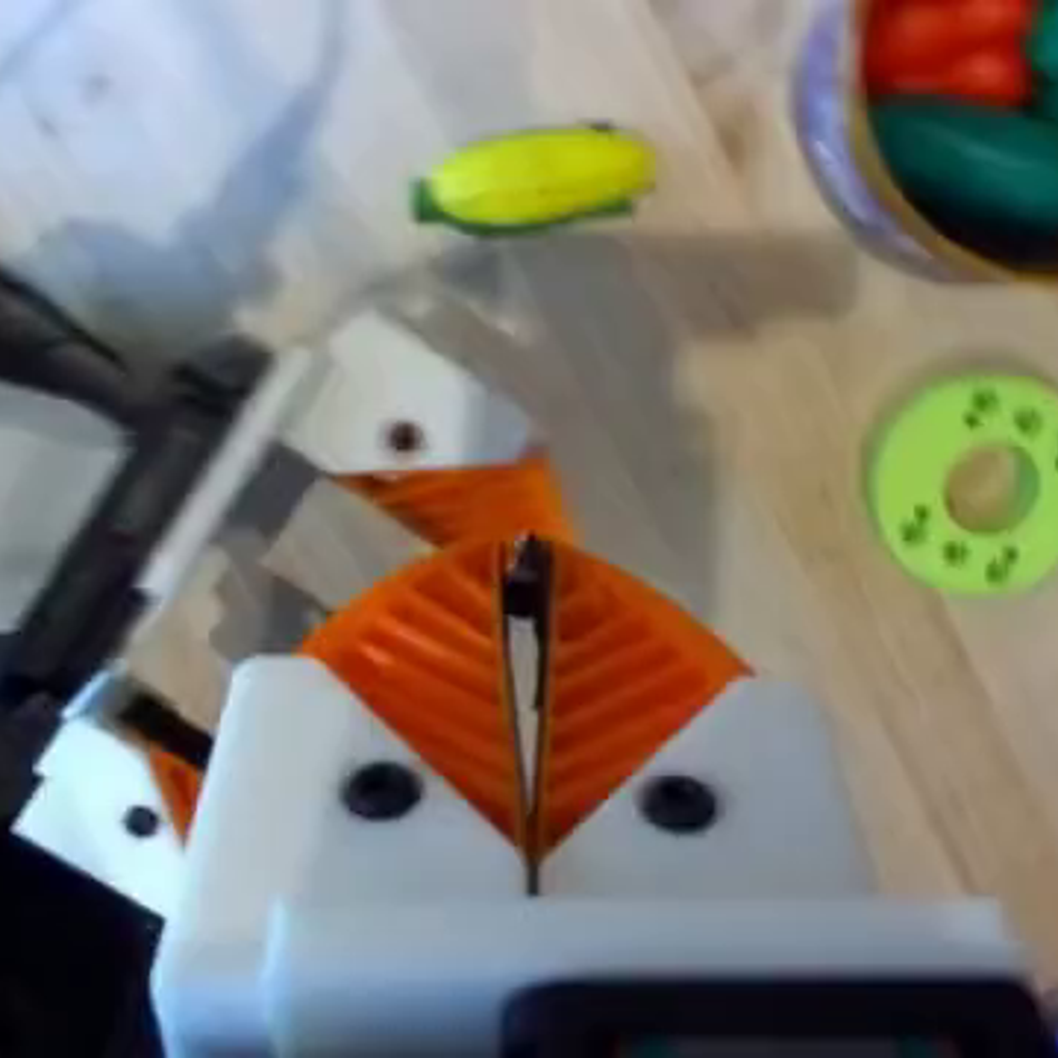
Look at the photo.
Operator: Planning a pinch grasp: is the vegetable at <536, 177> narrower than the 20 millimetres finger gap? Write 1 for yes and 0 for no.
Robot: 0
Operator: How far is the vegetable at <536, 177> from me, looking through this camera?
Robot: Estimated at 38.9 centimetres.
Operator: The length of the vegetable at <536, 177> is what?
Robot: About 8.9 centimetres.
